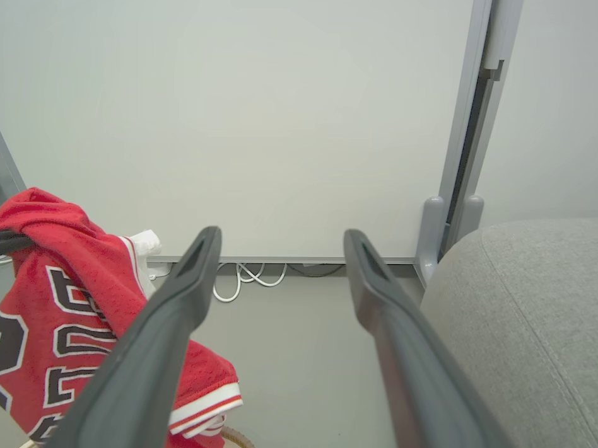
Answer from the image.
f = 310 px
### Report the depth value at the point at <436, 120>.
approx. 22.9 inches

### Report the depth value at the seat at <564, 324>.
approx. 9.7 inches

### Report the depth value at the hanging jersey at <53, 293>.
approx. 6.9 inches

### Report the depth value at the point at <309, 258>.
approx. 30.3 inches

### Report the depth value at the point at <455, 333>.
approx. 13.3 inches

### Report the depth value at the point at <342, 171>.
approx. 25.4 inches

